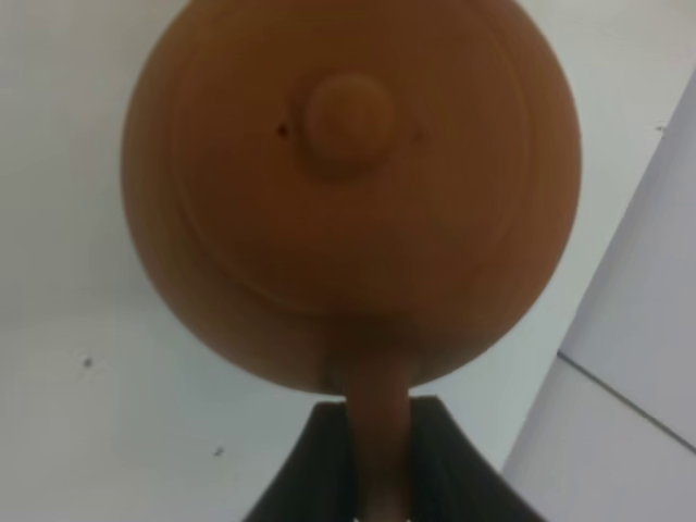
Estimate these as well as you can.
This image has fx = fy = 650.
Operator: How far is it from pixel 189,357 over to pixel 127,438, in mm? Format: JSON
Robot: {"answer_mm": 43}
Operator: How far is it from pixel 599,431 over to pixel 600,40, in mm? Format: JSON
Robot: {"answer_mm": 276}
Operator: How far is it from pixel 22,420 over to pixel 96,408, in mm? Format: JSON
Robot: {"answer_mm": 27}
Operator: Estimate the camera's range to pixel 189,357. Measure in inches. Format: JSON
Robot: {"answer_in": 11.0}
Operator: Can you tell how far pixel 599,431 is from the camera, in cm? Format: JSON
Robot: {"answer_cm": 47.8}
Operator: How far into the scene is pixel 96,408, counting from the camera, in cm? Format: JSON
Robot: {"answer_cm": 26.3}
